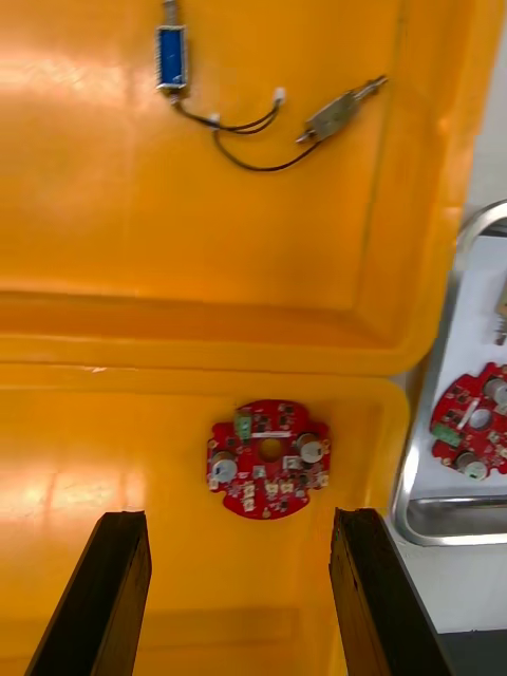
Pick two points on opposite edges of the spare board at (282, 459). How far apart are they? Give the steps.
Actual span ≈ 9.0 cm
Endpoints: (207, 459), (329, 459)
Span in the image = 329 − 207 = 122 px
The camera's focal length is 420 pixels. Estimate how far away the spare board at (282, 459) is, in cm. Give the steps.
Depth = focal length × actual span / span in the image = 420 × 9.0 / 122 = 31.0 cm
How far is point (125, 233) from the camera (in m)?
0.25
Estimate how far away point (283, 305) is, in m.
0.28
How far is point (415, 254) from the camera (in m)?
0.22
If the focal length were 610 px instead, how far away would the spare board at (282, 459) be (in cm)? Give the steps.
Depth = focal length × actual span / span in the image = 610 × 9.0 / 122 = 45.0 cm
